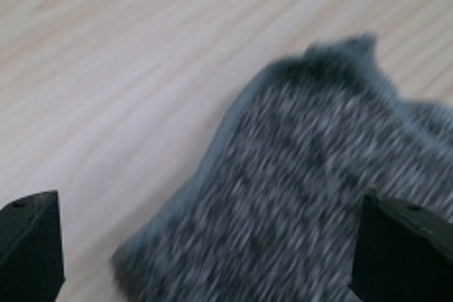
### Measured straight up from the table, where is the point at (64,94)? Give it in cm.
0.0 cm.

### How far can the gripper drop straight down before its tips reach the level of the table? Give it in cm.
4.3 cm.

